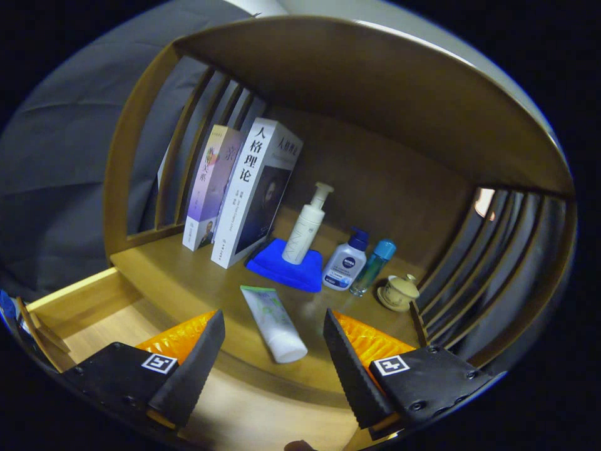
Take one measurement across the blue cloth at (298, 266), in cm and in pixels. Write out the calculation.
Actual size ≈ 12.2 cm
Edges: (257, 253), (321, 274)
Size in pixels = √((321 − 257)² + (274 − 253)²) = 67 px
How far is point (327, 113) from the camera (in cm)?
35.0
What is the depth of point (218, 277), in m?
0.299
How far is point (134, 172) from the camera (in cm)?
59.8
